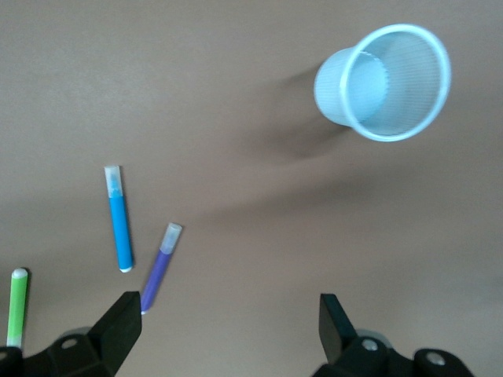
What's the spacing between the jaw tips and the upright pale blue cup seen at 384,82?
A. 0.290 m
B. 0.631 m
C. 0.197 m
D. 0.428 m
A.
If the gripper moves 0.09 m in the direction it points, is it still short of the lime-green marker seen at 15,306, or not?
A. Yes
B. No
A.
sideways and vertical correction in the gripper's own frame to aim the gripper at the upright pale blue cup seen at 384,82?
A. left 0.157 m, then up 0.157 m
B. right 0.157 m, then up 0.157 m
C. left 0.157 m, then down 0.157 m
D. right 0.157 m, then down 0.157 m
B.
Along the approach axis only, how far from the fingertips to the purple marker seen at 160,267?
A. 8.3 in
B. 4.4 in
A.
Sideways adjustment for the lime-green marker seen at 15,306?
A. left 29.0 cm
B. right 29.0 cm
A.
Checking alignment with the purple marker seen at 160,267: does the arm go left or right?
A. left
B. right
A.
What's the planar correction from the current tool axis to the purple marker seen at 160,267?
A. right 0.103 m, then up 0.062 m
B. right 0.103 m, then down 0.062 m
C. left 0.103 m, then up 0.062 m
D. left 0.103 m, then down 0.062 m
D.
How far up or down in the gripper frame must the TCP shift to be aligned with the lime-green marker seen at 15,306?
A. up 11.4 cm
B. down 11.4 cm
B.
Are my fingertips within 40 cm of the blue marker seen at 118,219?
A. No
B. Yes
B.
